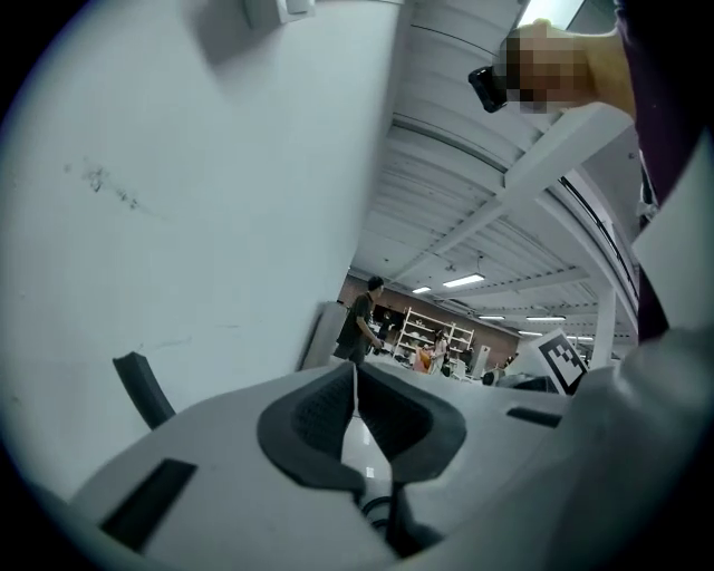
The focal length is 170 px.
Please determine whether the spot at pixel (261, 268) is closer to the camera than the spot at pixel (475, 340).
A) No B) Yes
B

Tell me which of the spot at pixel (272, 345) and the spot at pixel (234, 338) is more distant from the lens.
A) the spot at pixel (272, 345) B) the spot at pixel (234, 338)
A

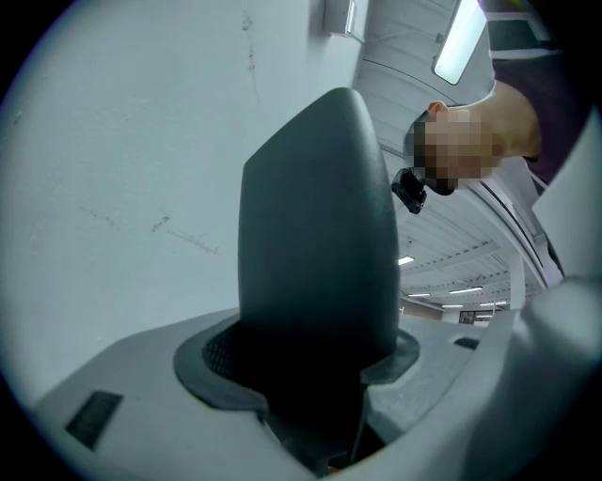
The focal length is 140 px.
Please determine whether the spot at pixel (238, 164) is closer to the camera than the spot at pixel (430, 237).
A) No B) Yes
B

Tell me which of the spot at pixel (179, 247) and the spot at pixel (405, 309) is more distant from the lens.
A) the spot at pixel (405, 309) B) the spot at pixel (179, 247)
A

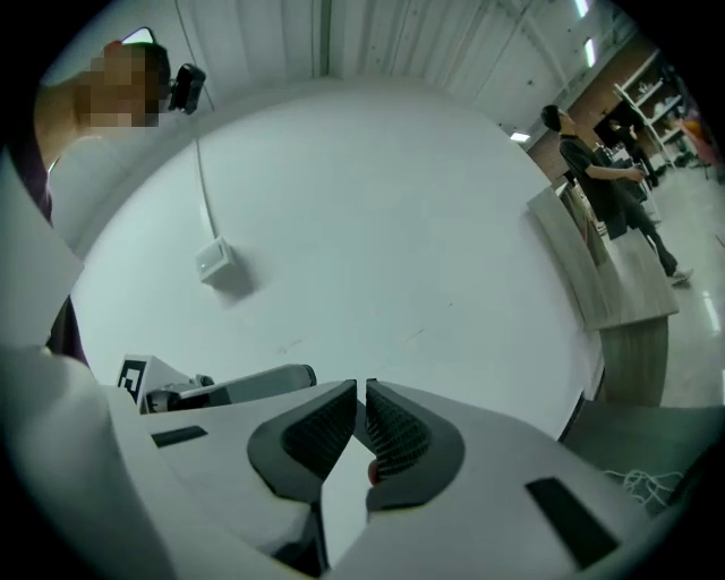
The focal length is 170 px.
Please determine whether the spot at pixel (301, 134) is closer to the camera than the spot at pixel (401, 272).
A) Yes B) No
B

